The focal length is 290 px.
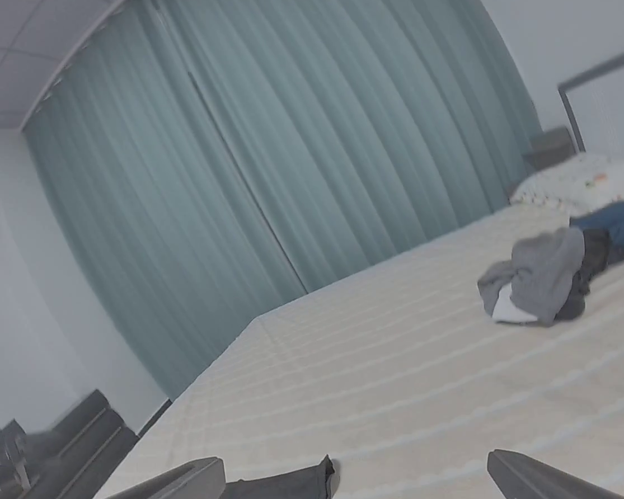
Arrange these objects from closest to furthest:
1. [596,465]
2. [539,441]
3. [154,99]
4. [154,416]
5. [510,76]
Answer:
1. [596,465]
2. [539,441]
3. [510,76]
4. [154,99]
5. [154,416]

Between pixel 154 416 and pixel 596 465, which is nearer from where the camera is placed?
pixel 596 465

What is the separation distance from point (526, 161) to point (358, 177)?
1.013 meters

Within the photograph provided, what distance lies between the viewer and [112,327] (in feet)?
7.014

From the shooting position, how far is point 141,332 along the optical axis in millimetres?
2131

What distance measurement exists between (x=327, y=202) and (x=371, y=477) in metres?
1.491

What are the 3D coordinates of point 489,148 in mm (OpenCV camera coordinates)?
(969, -613, 1458)

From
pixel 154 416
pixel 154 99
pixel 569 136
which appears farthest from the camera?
pixel 154 416

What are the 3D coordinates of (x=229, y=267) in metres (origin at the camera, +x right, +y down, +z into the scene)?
(-0.535, 0.103, 1.869)

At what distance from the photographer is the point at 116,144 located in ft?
6.128

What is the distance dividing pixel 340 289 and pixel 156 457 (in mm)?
964

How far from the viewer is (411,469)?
0.276 metres

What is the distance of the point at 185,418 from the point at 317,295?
817 millimetres

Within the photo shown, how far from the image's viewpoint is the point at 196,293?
1.956 meters

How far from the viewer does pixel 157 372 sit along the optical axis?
2202mm

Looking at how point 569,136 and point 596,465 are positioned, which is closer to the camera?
point 596,465

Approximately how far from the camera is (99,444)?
59.17 inches

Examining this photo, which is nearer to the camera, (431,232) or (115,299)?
(431,232)

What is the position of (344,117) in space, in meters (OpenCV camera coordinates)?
(0.163, -0.732, 1.573)

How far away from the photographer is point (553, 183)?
0.876 meters

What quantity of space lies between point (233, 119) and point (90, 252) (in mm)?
1546

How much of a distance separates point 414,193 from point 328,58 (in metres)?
0.900

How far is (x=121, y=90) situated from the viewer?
1.797m
